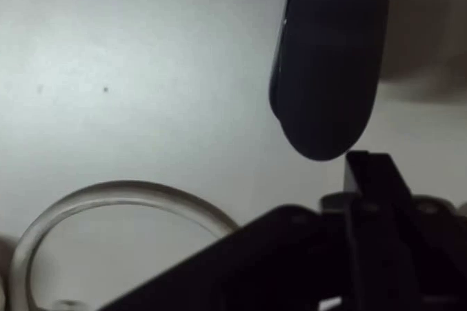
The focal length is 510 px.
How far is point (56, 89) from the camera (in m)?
0.24
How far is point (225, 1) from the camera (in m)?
0.23
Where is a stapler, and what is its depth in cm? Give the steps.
Position in the image: (336, 37)
Endpoints: (285, 9), (386, 23)
Apparent span = √((386 - 285)² + (23 - 9)²) = 102 px
Real span ≈ 3.6 cm
Distance from the camera = focal length · real span / apparent span = 510 · 3.6 / 102 = 18.0 cm
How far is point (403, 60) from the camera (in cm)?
24.1
